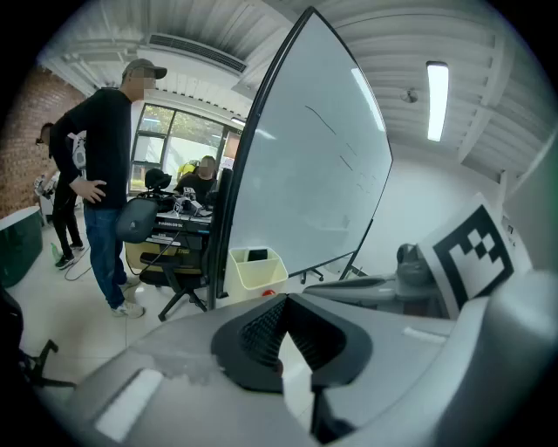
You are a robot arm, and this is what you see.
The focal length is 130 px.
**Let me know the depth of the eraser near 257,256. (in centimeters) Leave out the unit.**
31.6

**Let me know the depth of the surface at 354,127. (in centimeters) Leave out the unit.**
36.9

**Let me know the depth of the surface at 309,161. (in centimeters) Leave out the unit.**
31.7

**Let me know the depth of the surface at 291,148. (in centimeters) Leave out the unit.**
27.1

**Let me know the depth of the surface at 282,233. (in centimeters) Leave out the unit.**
36.2

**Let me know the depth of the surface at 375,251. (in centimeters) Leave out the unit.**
203.2

